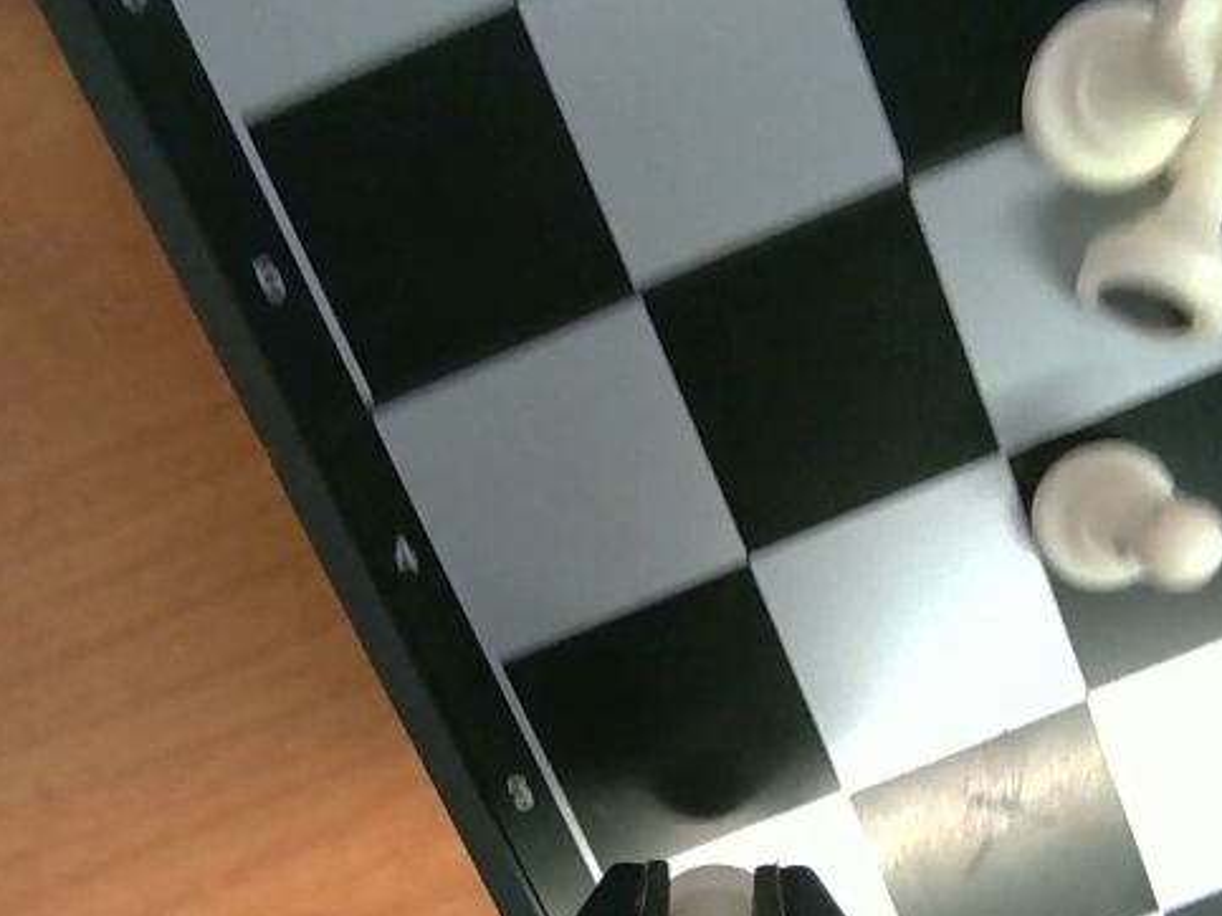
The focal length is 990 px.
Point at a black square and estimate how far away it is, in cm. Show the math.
Location: (813, 347)
Edge pixels: (772, 238), (877, 496)
Size in pixels = sqrt((877 - 772)**2 + (496 - 238)**2) = 279 px
Real size ~ 3.1 cm
Distance = focal length * real size / size in pixels = 990 * 3.1 / 279 = 11.0 cm
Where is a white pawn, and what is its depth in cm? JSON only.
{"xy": [1111, 522], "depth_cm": 10.5}
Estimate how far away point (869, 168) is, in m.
0.106
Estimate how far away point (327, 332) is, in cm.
10.8
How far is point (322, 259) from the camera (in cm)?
10.7
